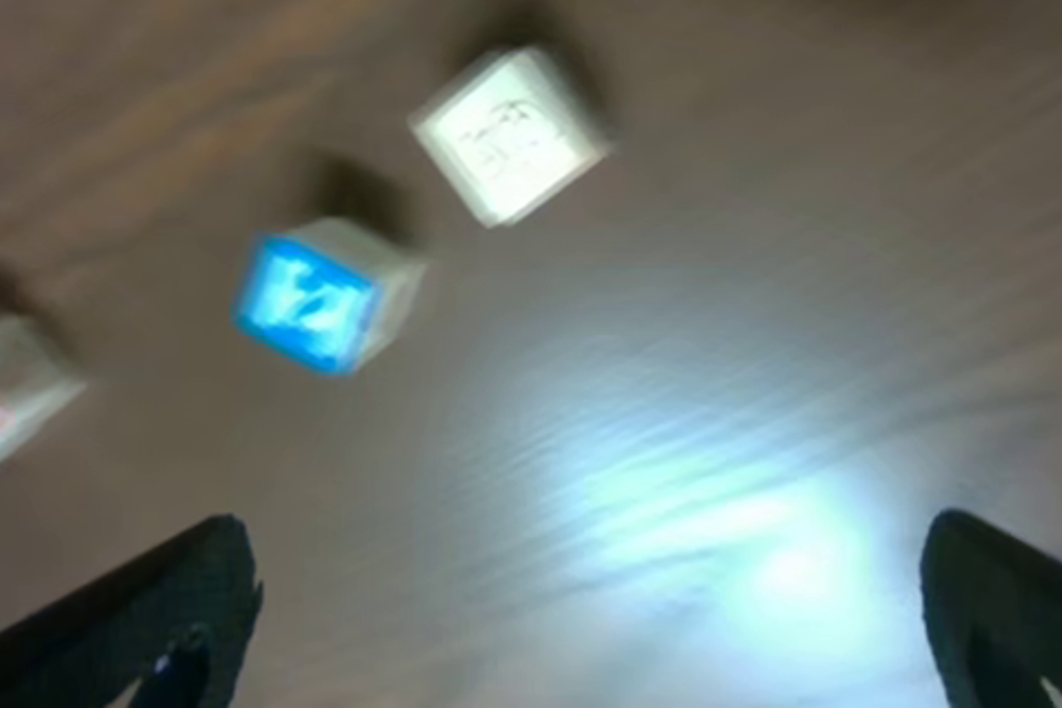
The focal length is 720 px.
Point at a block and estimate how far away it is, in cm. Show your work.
Location: (512, 140)
Opposite edges: (467, 76), (553, 192)
Size in the image = √((553 - 467)² + (192 - 76)²) = 144 px
True size ≈ 3.3 cm
Distance = focal length × true size / size in the image = 720 × 3.3 / 144 = 16.5 cm
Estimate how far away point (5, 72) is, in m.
0.218
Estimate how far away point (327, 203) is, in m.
0.212
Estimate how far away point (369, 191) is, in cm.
21.0
